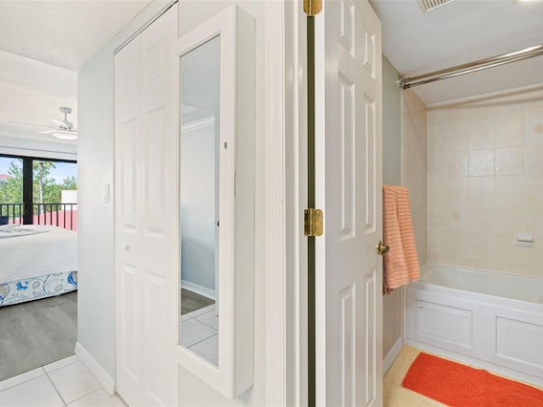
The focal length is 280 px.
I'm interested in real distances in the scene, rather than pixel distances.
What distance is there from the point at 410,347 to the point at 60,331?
316 centimetres

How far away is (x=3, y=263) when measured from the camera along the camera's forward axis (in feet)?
11.4

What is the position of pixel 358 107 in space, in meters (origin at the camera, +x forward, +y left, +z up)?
(1.25, -0.39, 0.43)

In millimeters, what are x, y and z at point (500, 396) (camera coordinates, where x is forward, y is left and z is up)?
(1743, -1447, -1222)

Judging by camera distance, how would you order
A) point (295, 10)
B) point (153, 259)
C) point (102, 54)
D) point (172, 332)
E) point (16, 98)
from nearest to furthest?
point (295, 10) → point (172, 332) → point (153, 259) → point (102, 54) → point (16, 98)

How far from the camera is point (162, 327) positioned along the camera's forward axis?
1.38 meters

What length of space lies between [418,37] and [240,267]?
6.05 feet

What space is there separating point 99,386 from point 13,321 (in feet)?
5.99

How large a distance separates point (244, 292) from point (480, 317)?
6.66 feet

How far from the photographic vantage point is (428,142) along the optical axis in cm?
306

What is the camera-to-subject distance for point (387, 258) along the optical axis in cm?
170

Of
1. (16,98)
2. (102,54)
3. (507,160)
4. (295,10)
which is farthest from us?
(16,98)

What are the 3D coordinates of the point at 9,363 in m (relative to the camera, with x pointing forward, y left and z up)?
(2.18, 1.96, -1.20)

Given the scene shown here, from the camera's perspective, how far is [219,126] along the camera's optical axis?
100cm

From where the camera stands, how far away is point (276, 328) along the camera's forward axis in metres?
0.92

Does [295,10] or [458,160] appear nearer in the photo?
[295,10]

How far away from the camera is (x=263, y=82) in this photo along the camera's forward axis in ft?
3.20

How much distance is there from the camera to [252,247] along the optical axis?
1.00 m

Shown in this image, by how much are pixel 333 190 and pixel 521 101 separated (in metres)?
2.76

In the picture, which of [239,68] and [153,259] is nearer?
[239,68]

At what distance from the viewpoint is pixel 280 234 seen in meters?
0.91

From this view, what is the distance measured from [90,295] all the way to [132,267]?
772mm

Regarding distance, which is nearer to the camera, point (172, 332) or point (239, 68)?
point (239, 68)
